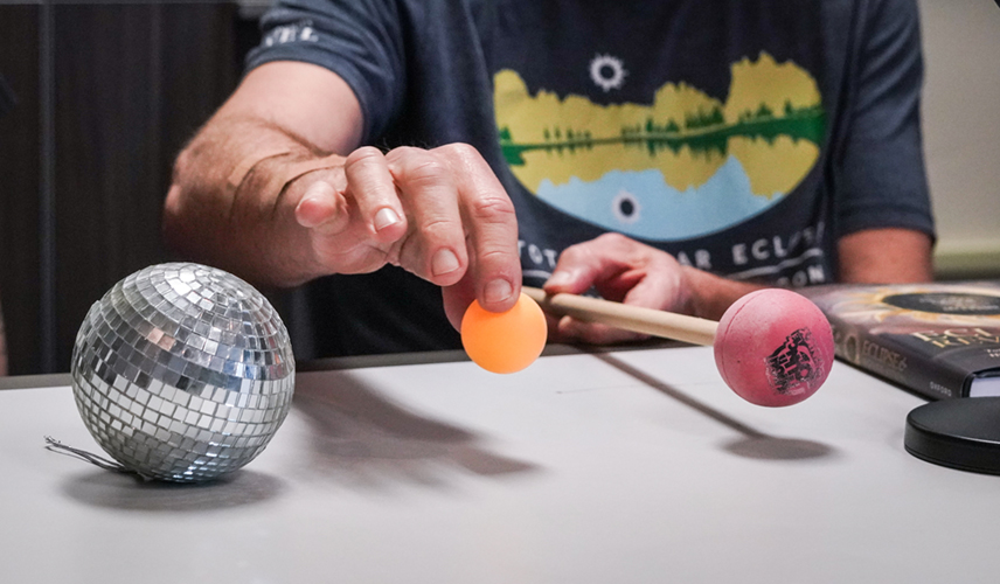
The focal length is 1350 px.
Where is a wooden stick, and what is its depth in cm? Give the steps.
Location: (626, 317)
Edges: (521, 289), (713, 333)
Apparent size = √((713 - 521)² + (333 - 289)²) = 197 px
Real size ≈ 10.3 cm
Distance from the camera = focal length × real size / apparent size = 1350 × 10.3 / 197 = 70.6 cm
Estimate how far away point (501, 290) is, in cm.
63.9
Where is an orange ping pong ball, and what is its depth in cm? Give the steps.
Location: (505, 335)
Edges: (462, 341), (547, 329)
Apparent size = √((547 - 462)² + (341 - 329)²) = 86 px
Real size ≈ 4.1 cm
Distance from the camera = focal length × real size / apparent size = 1350 × 4.1 / 86 = 64.4 cm
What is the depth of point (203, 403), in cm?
53.4
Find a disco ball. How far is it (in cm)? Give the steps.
Location: (183, 372)
Edges: (74, 357), (293, 386)
Apparent size = √((293 - 74)² + (386 - 357)²) = 221 px
Real size ≈ 8.9 cm
Distance from the camera = focal length × real size / apparent size = 1350 × 8.9 / 221 = 54.4 cm
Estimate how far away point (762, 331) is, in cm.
60.7
